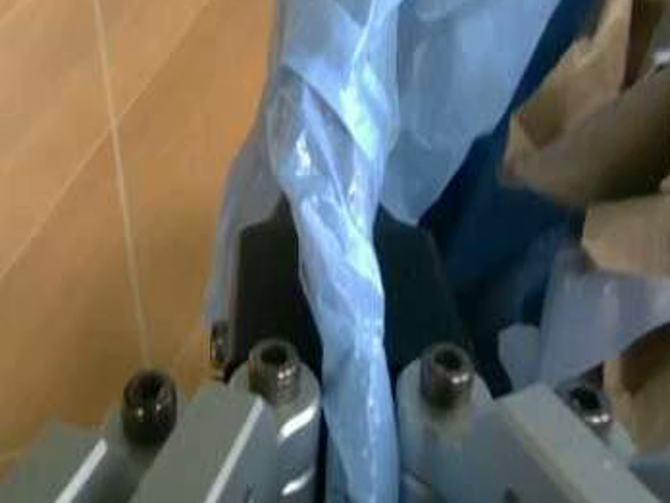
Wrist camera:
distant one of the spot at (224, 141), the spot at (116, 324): spot at (224, 141)
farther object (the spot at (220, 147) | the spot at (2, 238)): spot at (220, 147)
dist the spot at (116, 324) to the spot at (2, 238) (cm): 10.4
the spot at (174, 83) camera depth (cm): 54.2
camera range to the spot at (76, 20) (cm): 54.7
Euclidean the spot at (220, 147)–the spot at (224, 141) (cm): 0.6
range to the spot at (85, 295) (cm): 44.7
